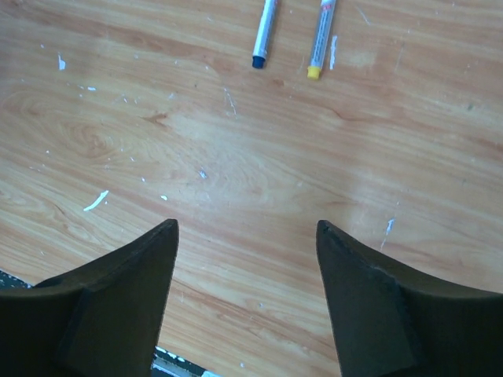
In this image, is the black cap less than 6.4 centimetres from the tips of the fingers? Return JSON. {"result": false}
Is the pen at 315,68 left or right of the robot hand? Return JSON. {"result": "right"}
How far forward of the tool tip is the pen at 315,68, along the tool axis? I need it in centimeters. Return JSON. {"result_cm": 13.7}
